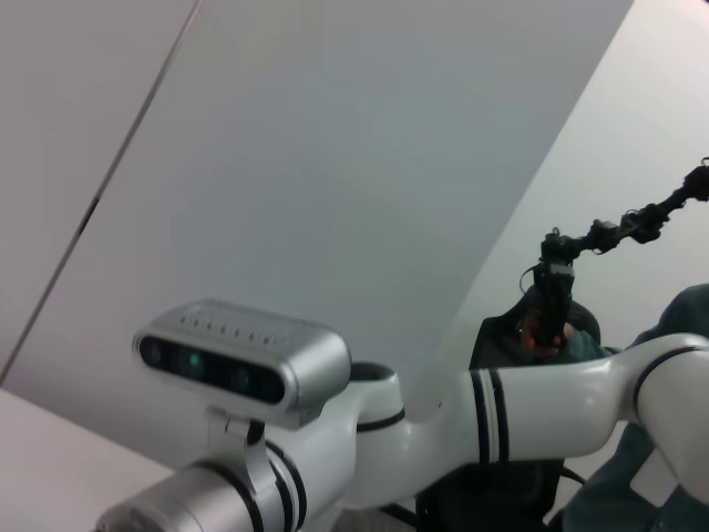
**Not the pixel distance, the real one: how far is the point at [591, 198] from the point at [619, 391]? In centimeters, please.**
Straight line: 211.4 cm.

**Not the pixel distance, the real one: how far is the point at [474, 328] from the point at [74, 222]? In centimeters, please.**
Straight line: 198.3 cm.

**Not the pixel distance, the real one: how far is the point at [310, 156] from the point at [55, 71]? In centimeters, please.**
Straight line: 25.3 cm.

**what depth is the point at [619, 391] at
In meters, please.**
About 0.441 m.

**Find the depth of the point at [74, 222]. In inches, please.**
Maybe 26.3 in.

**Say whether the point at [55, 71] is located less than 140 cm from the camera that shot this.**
yes

